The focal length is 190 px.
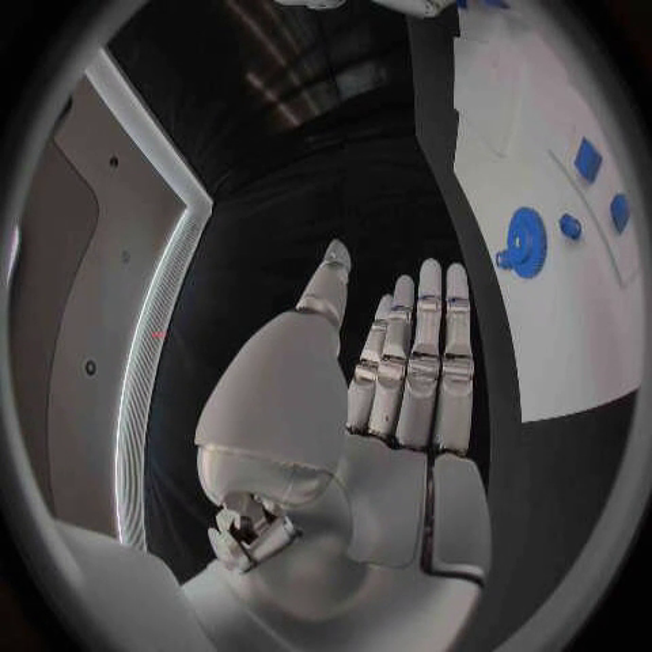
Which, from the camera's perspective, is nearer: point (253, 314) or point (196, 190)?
point (253, 314)

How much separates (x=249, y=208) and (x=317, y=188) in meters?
0.54

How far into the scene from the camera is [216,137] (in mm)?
1042

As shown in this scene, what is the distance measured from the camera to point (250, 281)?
902 mm

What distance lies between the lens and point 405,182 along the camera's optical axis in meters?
0.76

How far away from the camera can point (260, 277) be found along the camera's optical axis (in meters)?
0.89

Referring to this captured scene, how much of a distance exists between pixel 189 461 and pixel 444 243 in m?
1.46

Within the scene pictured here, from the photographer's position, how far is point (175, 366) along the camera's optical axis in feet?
3.13

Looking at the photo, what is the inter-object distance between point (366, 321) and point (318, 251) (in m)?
0.35

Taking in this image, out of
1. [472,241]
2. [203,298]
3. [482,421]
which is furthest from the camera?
[203,298]

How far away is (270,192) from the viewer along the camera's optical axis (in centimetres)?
112.0

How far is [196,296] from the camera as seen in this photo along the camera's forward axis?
3.520ft

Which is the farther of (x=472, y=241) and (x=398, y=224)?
(x=398, y=224)

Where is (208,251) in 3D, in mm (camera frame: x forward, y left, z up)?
(1191, 911, 451)

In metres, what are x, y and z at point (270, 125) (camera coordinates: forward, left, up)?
(0.968, 0.401, 1.127)

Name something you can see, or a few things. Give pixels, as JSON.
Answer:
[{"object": "blue disc", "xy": [527, 243]}]

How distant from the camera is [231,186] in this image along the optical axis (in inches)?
53.66

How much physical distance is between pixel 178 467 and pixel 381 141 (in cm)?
198.7
